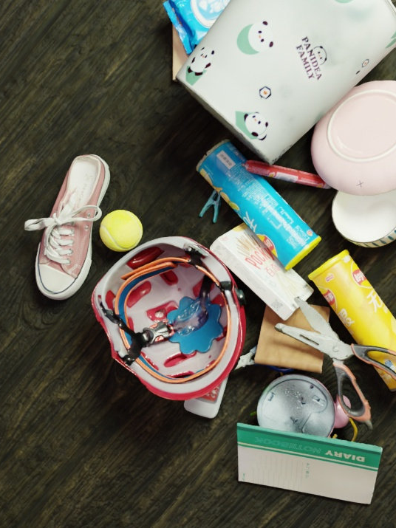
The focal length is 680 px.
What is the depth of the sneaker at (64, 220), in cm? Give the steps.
Opposite edges: (81, 155), (49, 298)
Actual size parallel to the image plane ≈ 23.1 cm
Apparent size = sqrt((81 - 49)^2 + (298 - 155)^2) = 147 px
Distance from the camera = focal length * actual size / apparent size = 680 * 23.1 / 147 = 106.9 cm
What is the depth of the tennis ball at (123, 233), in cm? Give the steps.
Opposite edges: (98, 230), (143, 230)
Actual size parallel to the image plane ≈ 6.9 cm
Apparent size = 143 - 98 = 45 px
Distance from the camera = focal length * actual size / apparent size = 680 * 6.9 / 45 = 104.3 cm
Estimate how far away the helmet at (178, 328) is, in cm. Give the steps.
Opposite edges: (113, 264), (226, 378)
Actual size parallel to the image plane ≈ 23.8 cm
Apparent size = sqrt((226 - 113)^2 + (378 - 264)^2) = 161 px
Distance from the camera = focal length * actual size / apparent size = 680 * 23.8 / 161 = 100.5 cm
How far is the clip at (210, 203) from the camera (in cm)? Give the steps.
Opposite edges: (214, 190), (202, 217)
Actual size parallel to the image plane ≈ 4.6 cm
Apparent size = sqrt((214 - 202)^2 + (217 - 190)^2) = 30 px
Distance from the camera = focal length * actual size / apparent size = 680 * 4.6 / 30 = 104.3 cm
